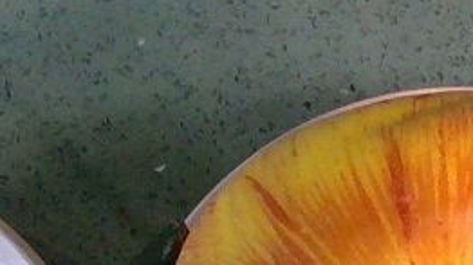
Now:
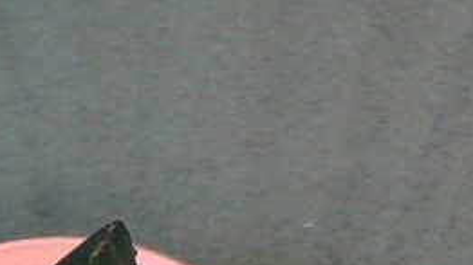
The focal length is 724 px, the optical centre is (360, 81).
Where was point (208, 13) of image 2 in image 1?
out of view
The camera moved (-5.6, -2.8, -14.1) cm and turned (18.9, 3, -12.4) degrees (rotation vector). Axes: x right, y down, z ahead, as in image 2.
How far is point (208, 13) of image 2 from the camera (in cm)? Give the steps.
Match in image 1: out of view, so can't triangulate
Depth by eye ~ 46.7 cm
